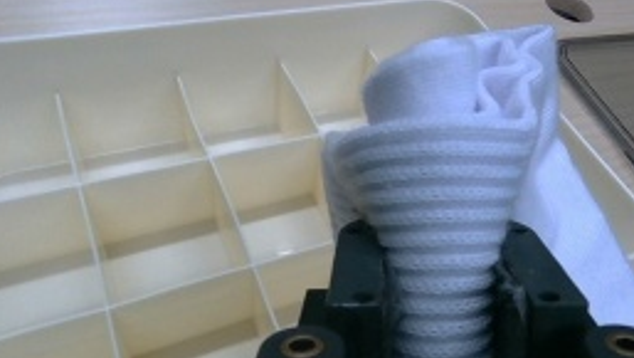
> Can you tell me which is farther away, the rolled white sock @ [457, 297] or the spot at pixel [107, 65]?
spot at pixel [107, 65]
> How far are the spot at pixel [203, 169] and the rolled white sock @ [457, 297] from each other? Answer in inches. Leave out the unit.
7.8
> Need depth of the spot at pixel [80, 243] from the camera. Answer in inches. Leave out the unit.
10.7
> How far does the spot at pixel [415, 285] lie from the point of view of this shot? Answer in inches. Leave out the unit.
3.4
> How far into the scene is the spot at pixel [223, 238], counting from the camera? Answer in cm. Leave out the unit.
28.1
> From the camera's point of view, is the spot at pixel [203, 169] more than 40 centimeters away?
No
